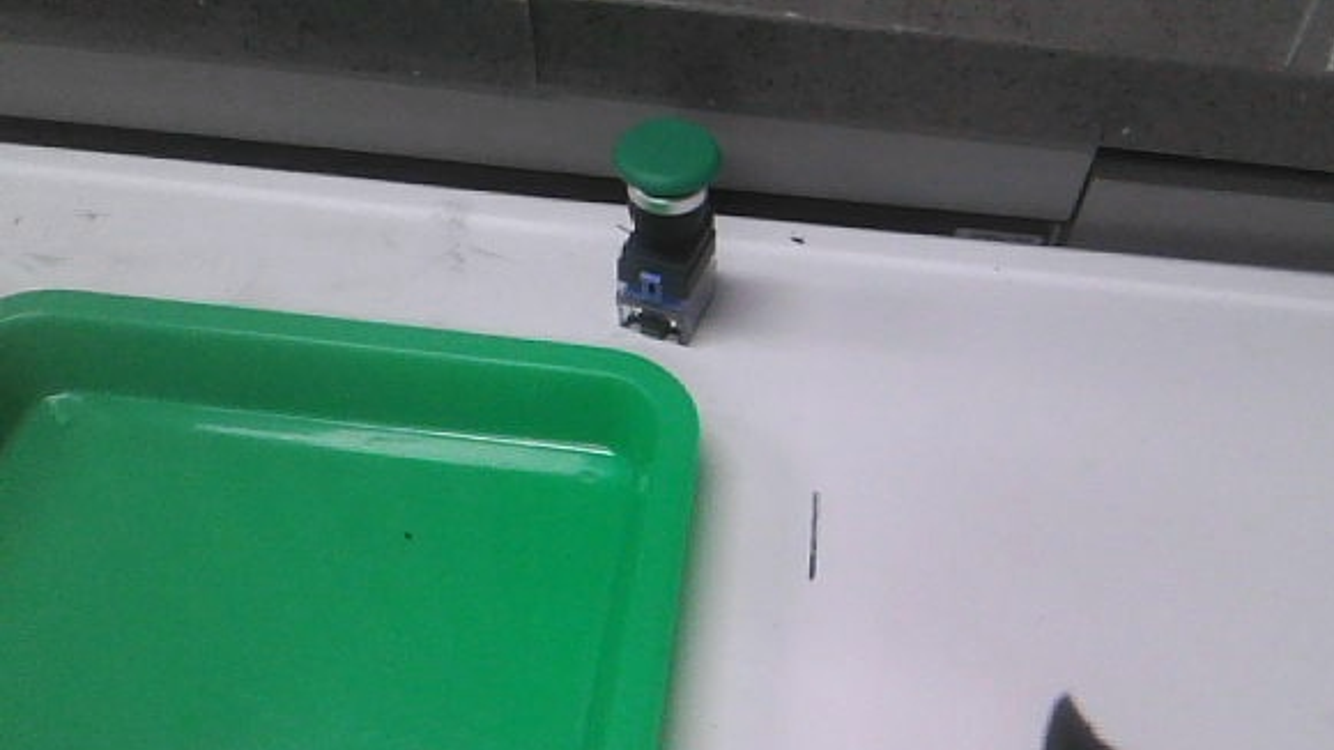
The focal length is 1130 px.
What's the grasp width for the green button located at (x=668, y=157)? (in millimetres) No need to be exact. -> 37
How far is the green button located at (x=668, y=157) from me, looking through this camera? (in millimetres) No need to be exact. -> 397
